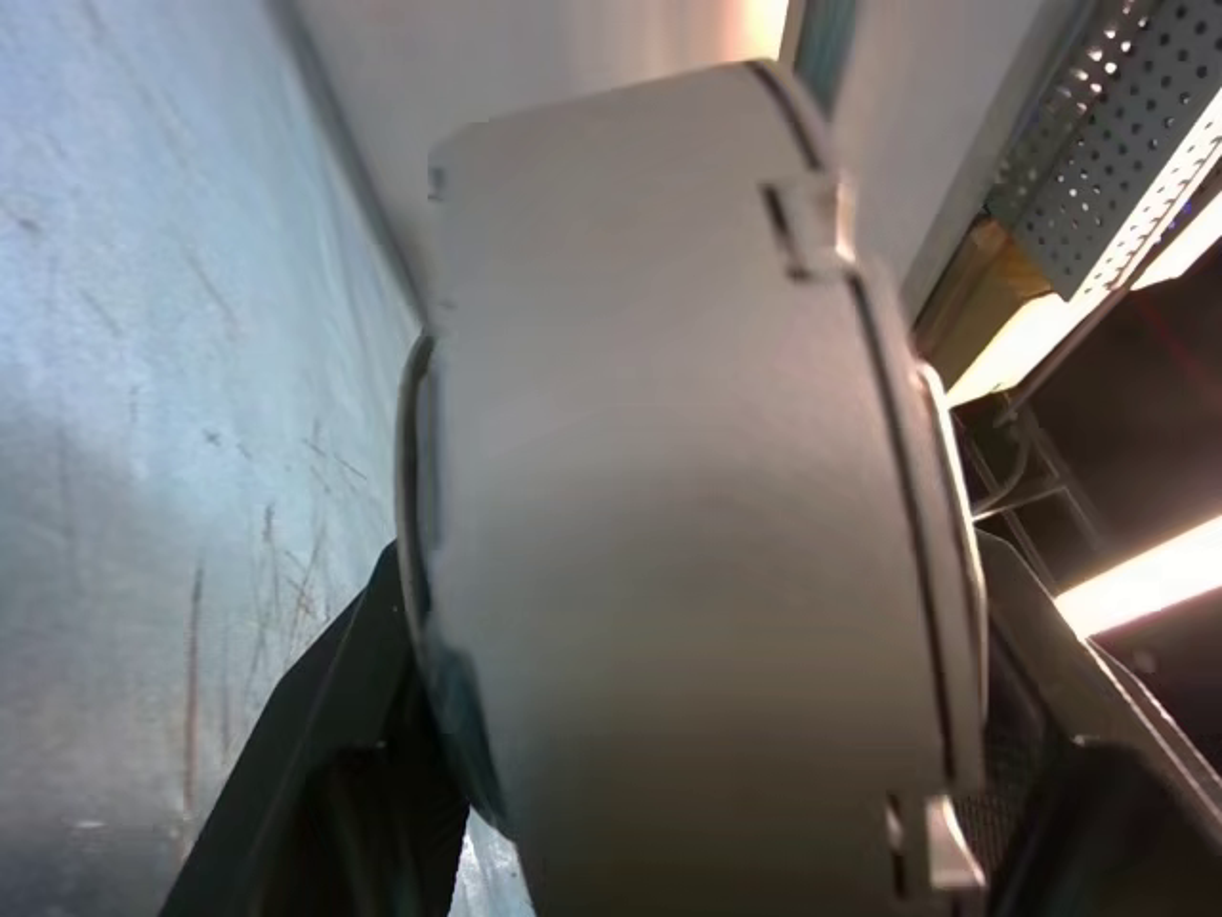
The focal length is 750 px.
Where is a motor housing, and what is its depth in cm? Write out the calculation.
Location: (686, 516)
Opposite edges: (404, 571), (958, 460)
Size in the image = √((958 − 404)² + (571 − 460)²) = 565 px
Real size ≈ 4.8 cm
Distance from the camera = focal length × real size / size in the image = 750 × 4.8 / 565 = 6.4 cm
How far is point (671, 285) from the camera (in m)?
0.063
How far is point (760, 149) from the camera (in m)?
0.067
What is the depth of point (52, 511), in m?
0.103
